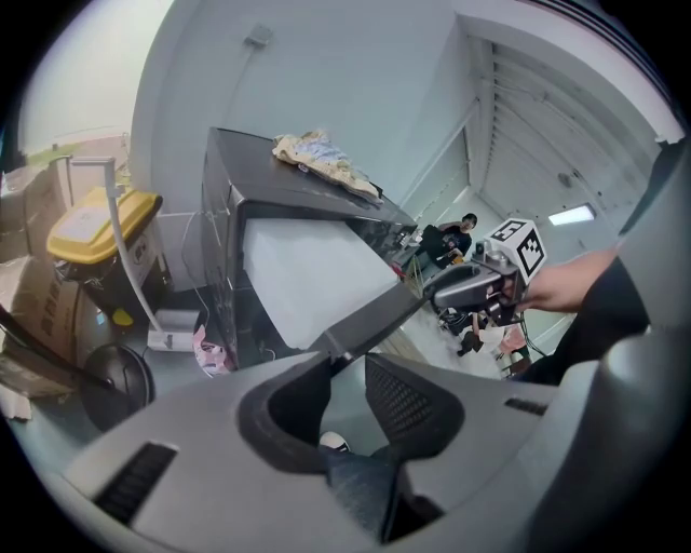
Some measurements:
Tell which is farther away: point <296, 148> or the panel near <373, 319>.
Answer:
Point <296, 148>.
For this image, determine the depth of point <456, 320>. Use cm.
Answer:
About 242.2 centimetres.
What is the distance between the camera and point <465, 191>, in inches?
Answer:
About 161.9 inches.
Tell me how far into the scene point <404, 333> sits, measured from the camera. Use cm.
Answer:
About 186.7 centimetres.
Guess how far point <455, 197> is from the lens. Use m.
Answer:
About 3.917 metres.
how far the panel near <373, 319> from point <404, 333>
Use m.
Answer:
About 1.984 metres.
